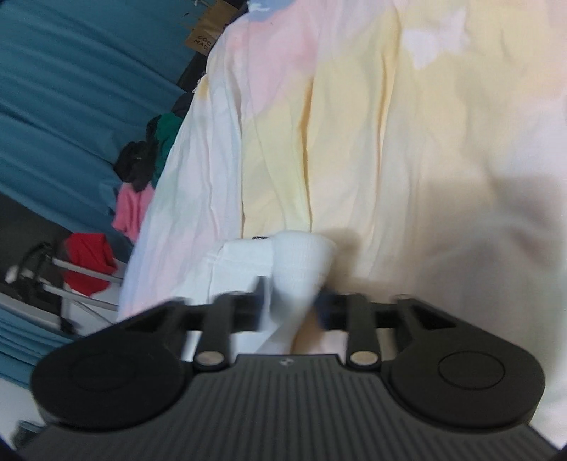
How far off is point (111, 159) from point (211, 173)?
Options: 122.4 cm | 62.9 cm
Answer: 122.4 cm
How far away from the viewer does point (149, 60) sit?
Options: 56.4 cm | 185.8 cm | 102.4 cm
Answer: 102.4 cm
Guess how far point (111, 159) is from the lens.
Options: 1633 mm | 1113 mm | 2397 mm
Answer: 1113 mm
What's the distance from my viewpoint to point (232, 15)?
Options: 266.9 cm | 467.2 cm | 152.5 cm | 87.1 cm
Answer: 87.1 cm
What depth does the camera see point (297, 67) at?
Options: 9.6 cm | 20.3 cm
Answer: 20.3 cm
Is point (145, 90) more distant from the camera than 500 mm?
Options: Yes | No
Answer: Yes
